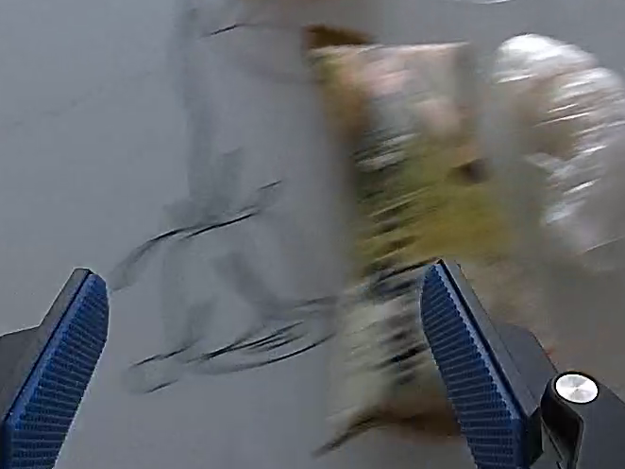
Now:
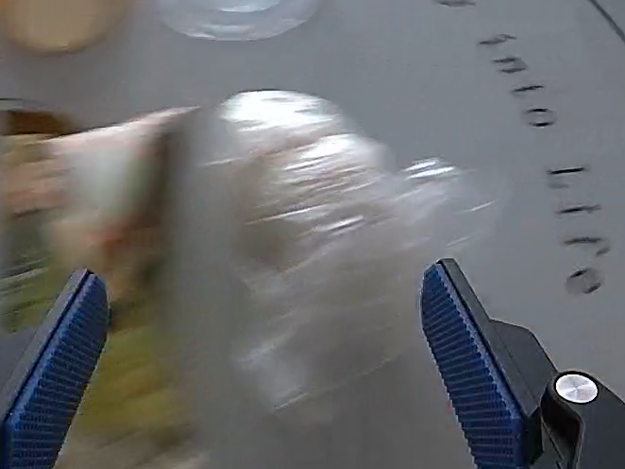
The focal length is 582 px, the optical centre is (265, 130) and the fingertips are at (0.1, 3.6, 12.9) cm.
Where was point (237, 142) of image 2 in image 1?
[527, 65]
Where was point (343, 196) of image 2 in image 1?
[613, 106]
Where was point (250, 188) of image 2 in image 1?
[542, 98]
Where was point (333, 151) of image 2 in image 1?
[601, 77]
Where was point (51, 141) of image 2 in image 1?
[377, 49]
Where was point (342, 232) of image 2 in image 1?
[616, 130]
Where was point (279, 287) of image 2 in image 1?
[568, 171]
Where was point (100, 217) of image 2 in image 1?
[451, 101]
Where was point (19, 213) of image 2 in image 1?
[376, 97]
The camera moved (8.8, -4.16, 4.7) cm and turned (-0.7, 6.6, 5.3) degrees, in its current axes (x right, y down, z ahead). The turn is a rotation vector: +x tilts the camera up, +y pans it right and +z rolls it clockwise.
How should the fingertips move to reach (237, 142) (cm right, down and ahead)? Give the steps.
Same point in image 1: (527, 65)
Lens distortion: too large to triangulate
Depth: about 19.0 cm
Right of the camera = (x - centre x) * depth / focal length = (237 - 265) * 19.0 / 582 = -0.9 cm
Down from the camera = (y - centre y) * depth / focal length = (142 - 130) * 19.0 / 582 = 0.4 cm
From the fingertips = (right, down, depth) - fingertips = (-0.9, 0.4, 19.0) - (0.1, 3.6, 12.9) = (-1.0, -3.2, 6.1) cm
Would closing now pinch that exact spot? no
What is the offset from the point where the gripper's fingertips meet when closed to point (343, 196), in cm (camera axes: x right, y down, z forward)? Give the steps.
Same point in image 1: (613, 106)
Lens distortion: too large to triangulate
Depth: about 16.8 cm
Right of the camera = (x - centre x) * depth / focal length = (343 - 265) * 16.8 / 582 = 2.3 cm
Down from the camera = (y - centre y) * depth / focal length = (196 - 130) * 16.8 / 582 = 1.9 cm
From the fingertips = (right, down, depth) - fingertips = (2.3, 1.9, 16.8) - (0.1, 3.6, 12.9) = (2.2, -1.7, 3.9) cm
Would closing now pinch that exact spot? no
